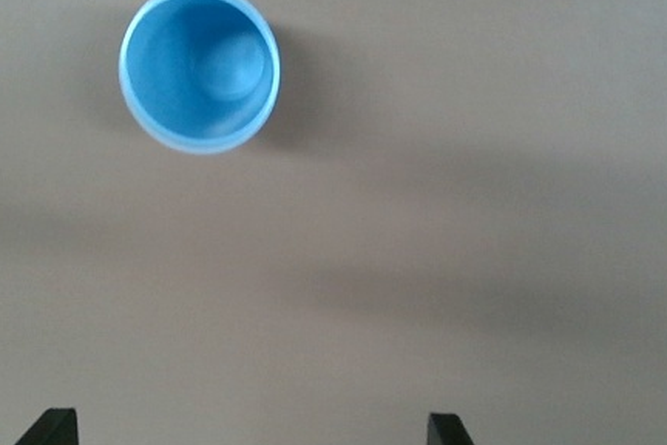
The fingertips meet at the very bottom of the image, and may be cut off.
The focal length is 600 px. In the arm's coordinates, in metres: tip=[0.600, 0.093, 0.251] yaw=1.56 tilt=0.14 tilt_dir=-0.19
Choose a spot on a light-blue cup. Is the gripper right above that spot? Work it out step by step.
Light-blue cup: at (198, 59)
Spot straight below the gripper: (286, 202)
Error right in the image ~ -0.056 m
Error up in the image ~ 0.096 m
Image right, in the arm's axes = (cos(yaw), sin(yaw)) = (cos(1.56), sin(1.56)) = (0.011, 1.000)
Image up, in the arm's axes = (-sin(yaw), cos(yaw)) = (-1.000, 0.011)
Move = error right * image right + error up * image up = -0.056 * (0.011, 1.000) + 0.096 * (-1.000, 0.011) = (-0.097, -0.055) m
Target = tip + move = (0.600, 0.093) + (-0.097, -0.055) = (0.503, 0.038) m
Distance to move = sqrt((-0.097)**2 + (-0.055)**2) = 0.112 m
Lined up (within 0.02 m)? 0.112 >= 0.02, so no
